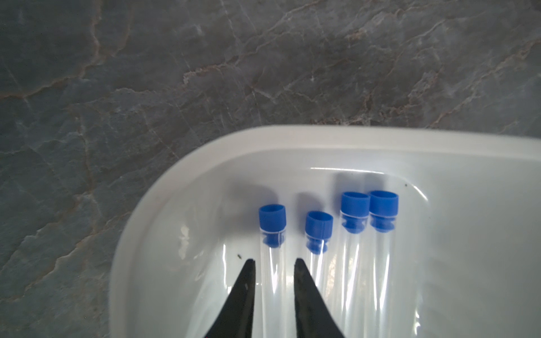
The distance from the fingertips to the outermost tube at 274,281 is 3.1cm.
